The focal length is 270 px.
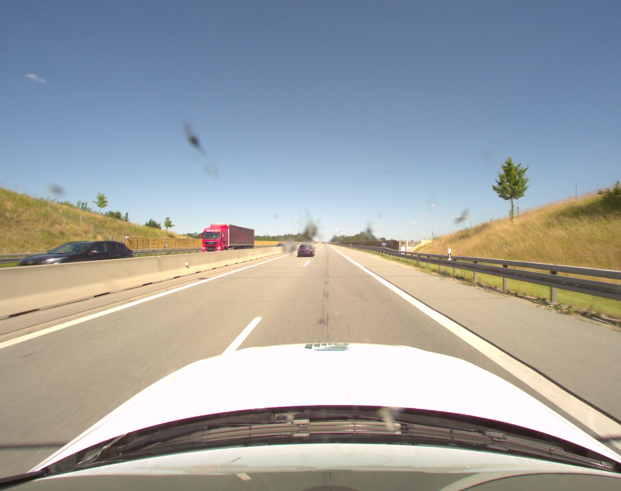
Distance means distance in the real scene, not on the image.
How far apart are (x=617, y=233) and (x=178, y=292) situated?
59.1 ft

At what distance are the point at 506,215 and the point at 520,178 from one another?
345 cm

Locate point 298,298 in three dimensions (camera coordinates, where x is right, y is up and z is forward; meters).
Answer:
(-0.31, -1.40, 7.36)

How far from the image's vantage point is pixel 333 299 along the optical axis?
7167mm

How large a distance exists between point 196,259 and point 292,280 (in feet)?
20.5

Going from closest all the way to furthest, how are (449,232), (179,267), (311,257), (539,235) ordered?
(179,267)
(539,235)
(311,257)
(449,232)

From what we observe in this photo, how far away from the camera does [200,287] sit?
964 centimetres

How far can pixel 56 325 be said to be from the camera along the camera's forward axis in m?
5.44

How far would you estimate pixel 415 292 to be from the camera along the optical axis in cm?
788

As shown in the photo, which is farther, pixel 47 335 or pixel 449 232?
pixel 449 232

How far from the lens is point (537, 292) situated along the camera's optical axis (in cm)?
775

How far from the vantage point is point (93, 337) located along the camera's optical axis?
4524 millimetres

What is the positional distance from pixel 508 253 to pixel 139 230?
160ft

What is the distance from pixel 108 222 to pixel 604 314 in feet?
166

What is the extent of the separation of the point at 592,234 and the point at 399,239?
18935mm

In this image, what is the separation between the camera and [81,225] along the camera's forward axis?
33379mm

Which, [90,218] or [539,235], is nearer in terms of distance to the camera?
[539,235]

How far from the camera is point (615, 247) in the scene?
1051 centimetres

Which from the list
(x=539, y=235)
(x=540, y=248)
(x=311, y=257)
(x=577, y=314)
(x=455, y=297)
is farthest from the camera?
(x=311, y=257)

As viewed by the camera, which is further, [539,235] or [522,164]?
[522,164]

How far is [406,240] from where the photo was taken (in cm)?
3293

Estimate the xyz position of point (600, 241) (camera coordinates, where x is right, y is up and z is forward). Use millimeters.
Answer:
(13067, 179, 11573)

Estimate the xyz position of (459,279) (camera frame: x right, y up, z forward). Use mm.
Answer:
(6001, -1351, 10589)
